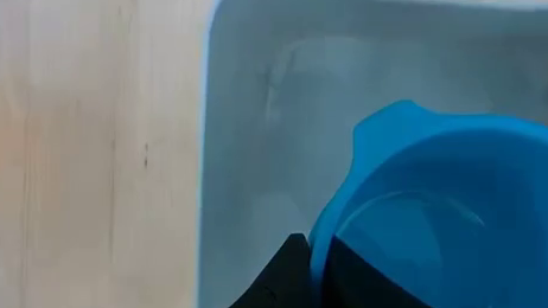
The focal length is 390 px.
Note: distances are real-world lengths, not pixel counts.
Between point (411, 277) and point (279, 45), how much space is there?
11.5cm

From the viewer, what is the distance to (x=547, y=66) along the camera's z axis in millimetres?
179

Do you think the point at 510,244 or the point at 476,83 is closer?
the point at 510,244

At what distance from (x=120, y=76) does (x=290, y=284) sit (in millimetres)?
149

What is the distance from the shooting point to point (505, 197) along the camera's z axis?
0.127 meters

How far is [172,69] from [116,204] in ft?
0.237

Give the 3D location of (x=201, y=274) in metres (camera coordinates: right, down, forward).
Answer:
(-0.038, 0.062, 0.192)

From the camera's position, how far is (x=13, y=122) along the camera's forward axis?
188 mm

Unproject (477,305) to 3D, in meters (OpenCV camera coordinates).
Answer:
(0.073, 0.054, 0.133)

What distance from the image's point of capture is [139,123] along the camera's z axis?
18.6 centimetres

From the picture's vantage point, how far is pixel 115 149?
18.7 cm

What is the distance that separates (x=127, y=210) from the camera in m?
0.190

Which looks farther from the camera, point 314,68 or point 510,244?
point 314,68

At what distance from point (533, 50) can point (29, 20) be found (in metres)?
0.234

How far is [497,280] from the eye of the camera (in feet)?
0.433

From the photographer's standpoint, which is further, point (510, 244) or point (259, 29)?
point (259, 29)

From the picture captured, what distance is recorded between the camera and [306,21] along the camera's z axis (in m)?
0.179
